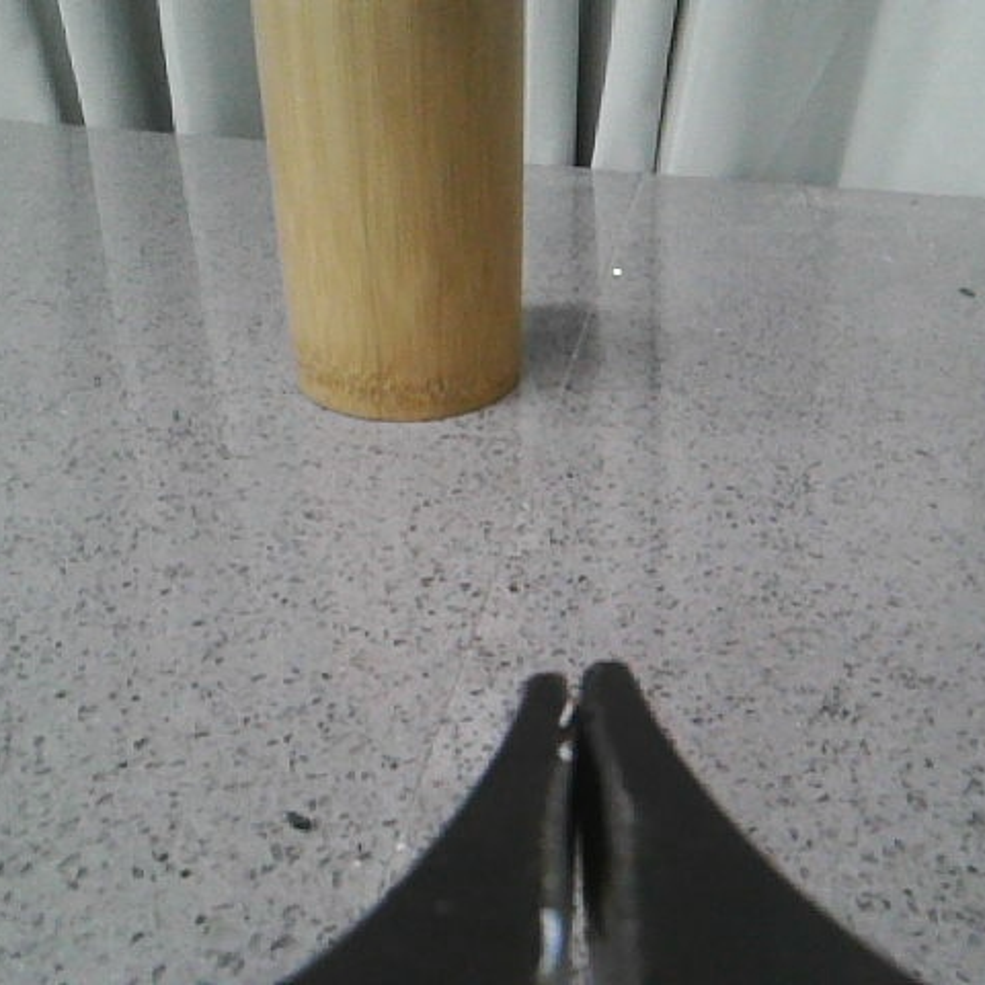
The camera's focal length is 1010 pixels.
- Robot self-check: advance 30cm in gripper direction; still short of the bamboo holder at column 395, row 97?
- No.
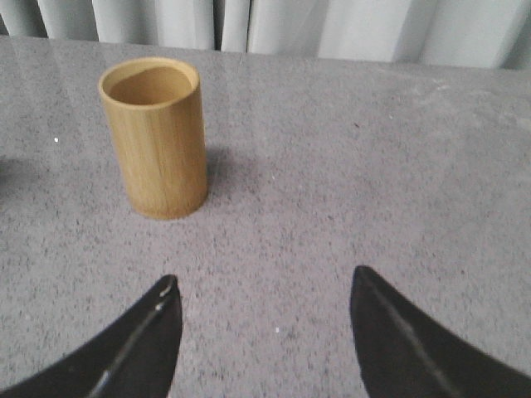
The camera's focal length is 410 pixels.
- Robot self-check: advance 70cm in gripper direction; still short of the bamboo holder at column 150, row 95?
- No.
